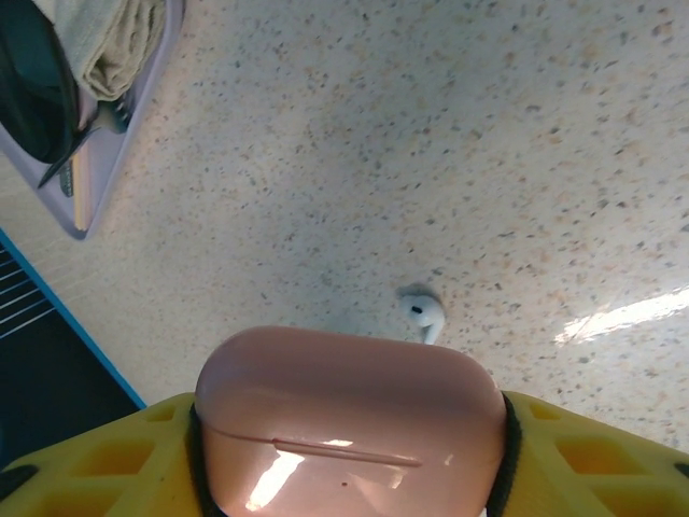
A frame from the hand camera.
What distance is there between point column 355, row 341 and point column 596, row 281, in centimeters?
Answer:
The distance is about 12.8 centimeters.
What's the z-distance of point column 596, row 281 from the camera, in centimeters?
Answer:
Looks like 16.4 centimeters.
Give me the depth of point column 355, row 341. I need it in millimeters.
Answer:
Roughly 80 millimeters from the viewpoint.
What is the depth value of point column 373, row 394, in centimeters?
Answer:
Point column 373, row 394 sits about 7.2 centimeters away.
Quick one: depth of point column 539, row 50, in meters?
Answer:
0.139 meters or so.
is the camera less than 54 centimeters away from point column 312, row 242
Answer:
Yes
